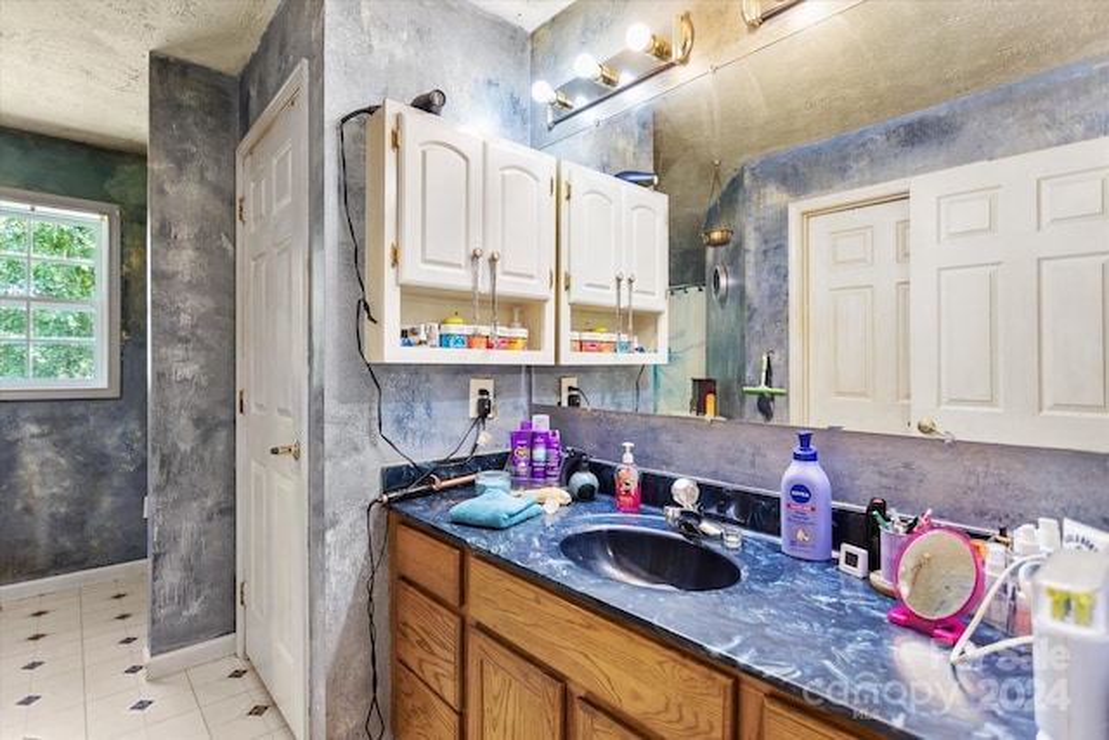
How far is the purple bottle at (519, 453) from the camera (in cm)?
185.0
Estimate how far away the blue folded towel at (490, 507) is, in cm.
139.7
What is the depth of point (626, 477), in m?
1.534
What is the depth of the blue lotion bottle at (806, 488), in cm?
115.1
